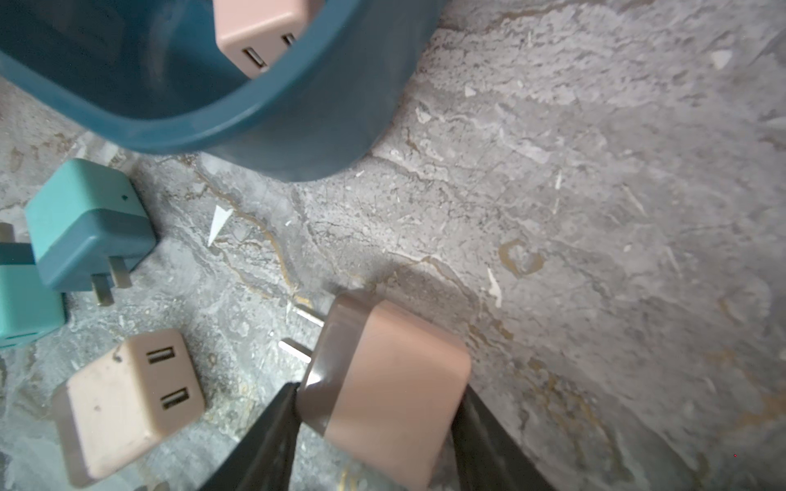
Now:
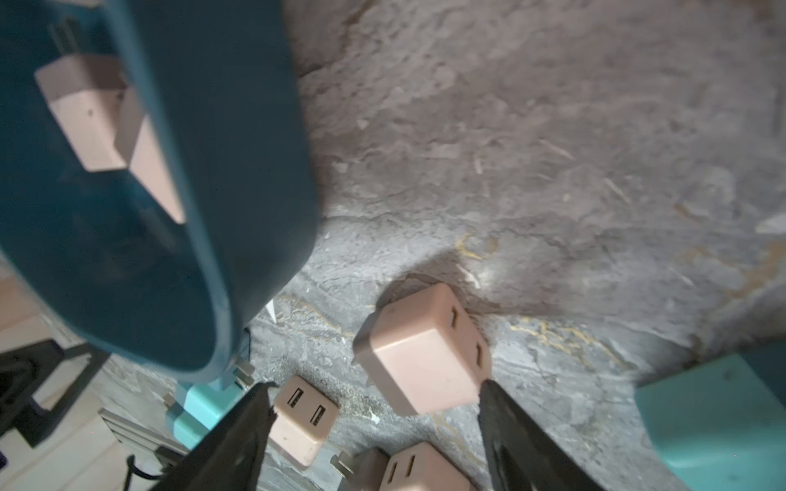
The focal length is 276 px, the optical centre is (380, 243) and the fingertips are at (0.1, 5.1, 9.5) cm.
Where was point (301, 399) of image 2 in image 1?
[165, 363]
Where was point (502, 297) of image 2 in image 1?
[520, 329]
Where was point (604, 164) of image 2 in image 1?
[670, 233]
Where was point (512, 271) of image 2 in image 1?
[544, 303]
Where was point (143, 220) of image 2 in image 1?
[151, 34]
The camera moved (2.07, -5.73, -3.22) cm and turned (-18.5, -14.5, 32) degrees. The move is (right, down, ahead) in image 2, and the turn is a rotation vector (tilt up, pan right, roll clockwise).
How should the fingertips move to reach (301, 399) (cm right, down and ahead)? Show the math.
Same point in image 1: (165, 363)
Lens distortion: small, but non-square pixels can throw off triangulation
Depth by eye ≈ 18.0 cm
Right of the camera ≈ -5.2 cm
Down from the camera ≈ 9.6 cm
From the fingertips = (right, down, depth) - fingertips = (-5.2, 9.6, 18.0) - (0.1, 5.1, 9.5) = (-5.3, 4.5, 8.5) cm
Between the fingers? no
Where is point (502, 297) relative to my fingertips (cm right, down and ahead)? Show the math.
Same point in image 1: (520, 329)
Lens distortion: small
Without the rotation = (520, 329) rotated by (18.5, 14.5, -32) degrees = (625, 124)
Disparity in y = 124 - 297 = -173 px
Pixels from centre = 124 - 243 = -119 px
Depth = (focal length * move down - pixels from centre * move ahead) / disparity = (276 * (-5.73) - (-119) * (-3.22)) / (-173) = (-1581.48 - 383.18) / (-173) = -1964.66 / (-173) = 11.4 cm
Right of the camera = (x - centre x) * depth / focal length = (502 - 380) * 11.4 / 276 = 5.0 cm
Down from the camera = (y - centre y) * depth / focal length = (297 - 243) * 11.4 / 276 = 2.2 cm
From the fingertips = (right, down, depth) - fingertips = (5.0, 2.2, 11.4) - (0.1, 5.1, 9.5) = (4.9, -2.9, 1.9) cm
Between the fingers? no
